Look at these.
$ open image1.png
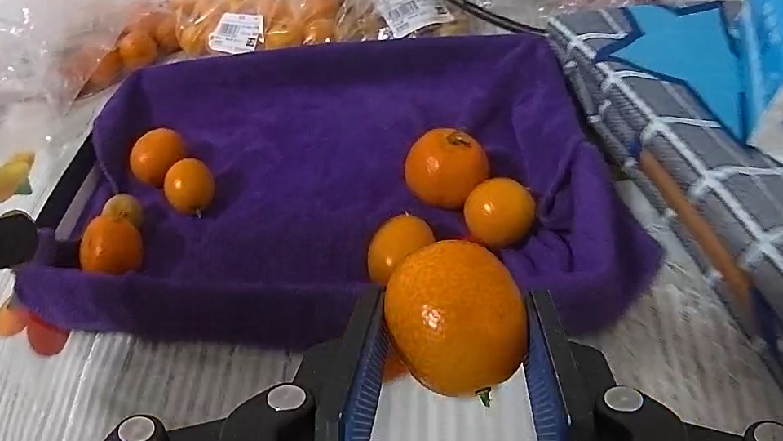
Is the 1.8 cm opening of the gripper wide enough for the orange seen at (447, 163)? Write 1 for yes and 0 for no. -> 0
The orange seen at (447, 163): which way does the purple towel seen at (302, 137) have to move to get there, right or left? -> Right.
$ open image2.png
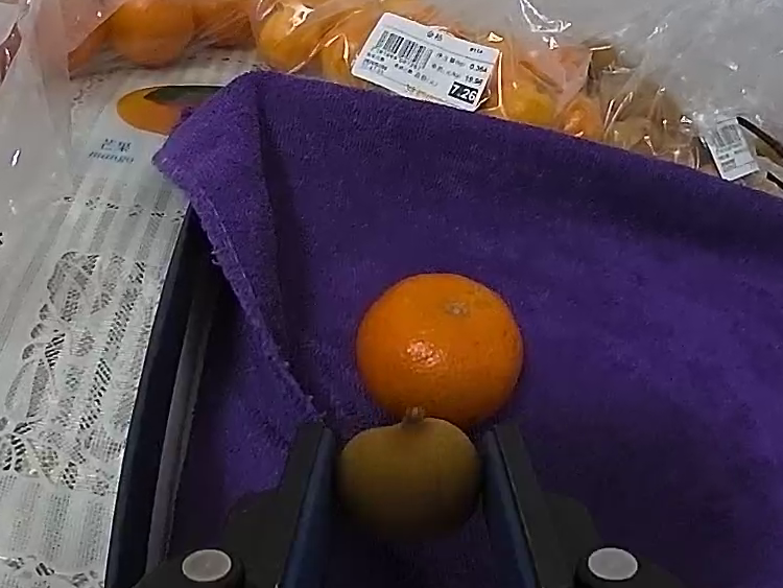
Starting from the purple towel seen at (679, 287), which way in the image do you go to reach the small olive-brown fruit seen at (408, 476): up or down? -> Down.
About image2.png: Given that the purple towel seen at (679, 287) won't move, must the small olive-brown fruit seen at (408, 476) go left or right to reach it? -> Right.
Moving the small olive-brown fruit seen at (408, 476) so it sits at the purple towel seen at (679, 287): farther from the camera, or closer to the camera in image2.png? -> Farther.
